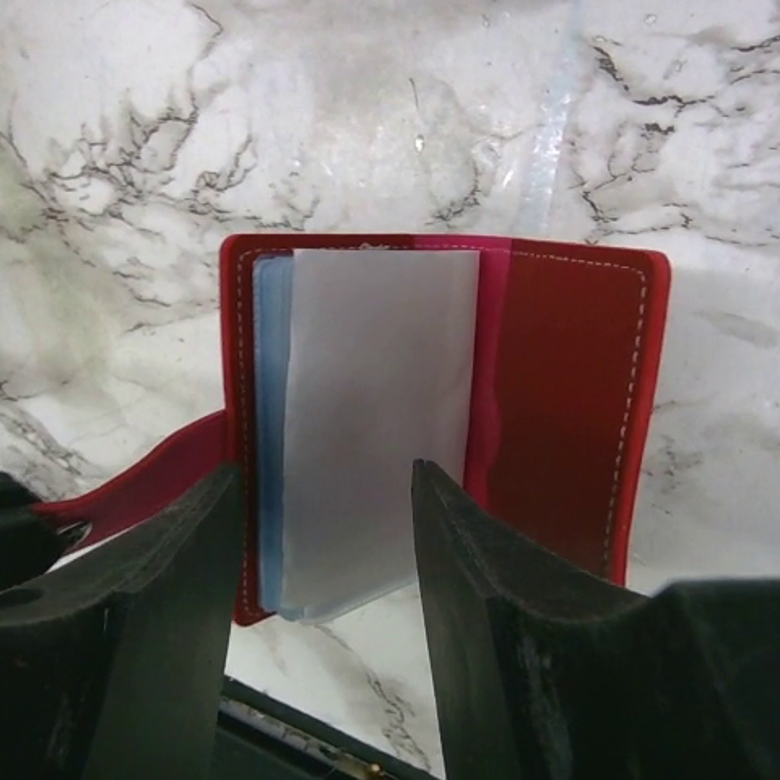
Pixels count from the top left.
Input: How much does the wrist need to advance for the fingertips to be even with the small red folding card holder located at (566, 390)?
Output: Looks like 13 millimetres.
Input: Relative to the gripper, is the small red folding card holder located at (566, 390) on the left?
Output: No
